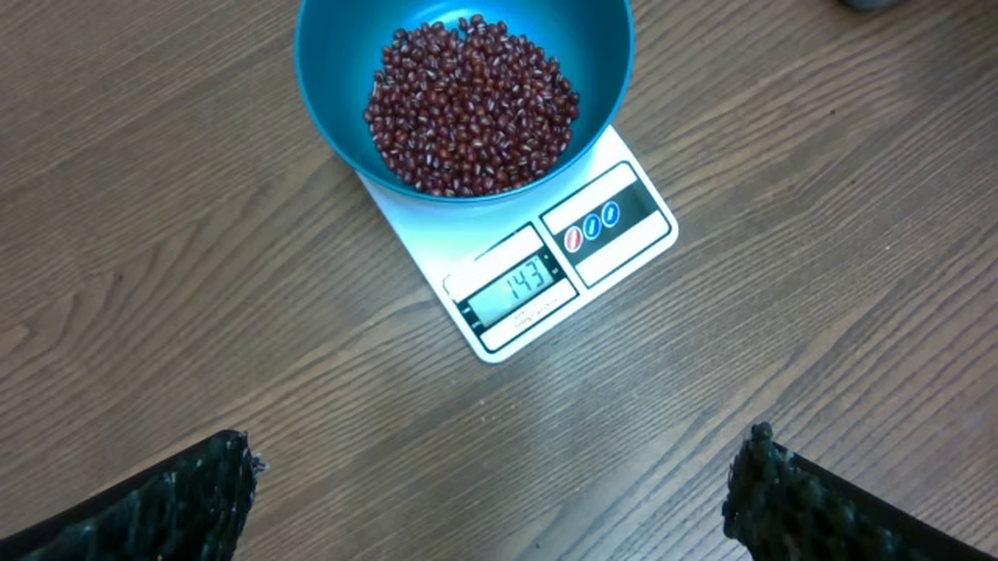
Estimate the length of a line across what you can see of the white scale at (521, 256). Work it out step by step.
True size ≈ 15.0 cm
Opposite edges: (424, 273), (623, 144)
Size in the image = √((623 − 424)² + (273 − 144)²) = 237 px
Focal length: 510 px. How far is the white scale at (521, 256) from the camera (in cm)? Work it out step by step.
Distance from the camera = focal length × true size ÷ size in the image = 510 × 15.0 ÷ 237 = 32.3 cm
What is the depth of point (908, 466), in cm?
31.7
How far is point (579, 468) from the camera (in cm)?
31.7
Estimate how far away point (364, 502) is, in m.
0.314
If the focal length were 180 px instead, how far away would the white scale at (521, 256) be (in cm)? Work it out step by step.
Distance from the camera = focal length × true size ÷ size in the image = 180 × 15.0 ÷ 237 = 11.4 cm
